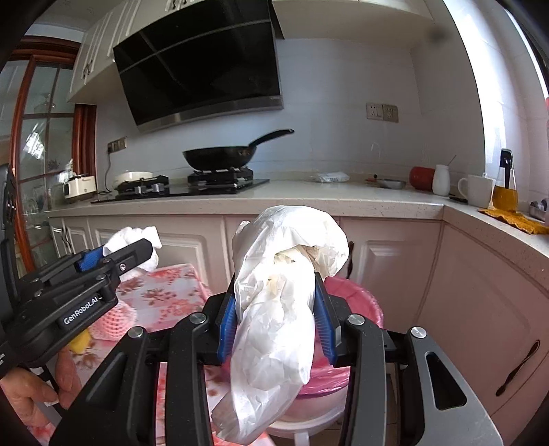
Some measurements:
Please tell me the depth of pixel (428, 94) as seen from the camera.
approximately 67.6 centimetres
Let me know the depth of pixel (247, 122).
approximately 99.4 centimetres
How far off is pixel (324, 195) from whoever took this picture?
approximately 51.5 centimetres
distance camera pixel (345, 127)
approximately 92.0 centimetres
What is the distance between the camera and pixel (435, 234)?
approximately 44.6 centimetres
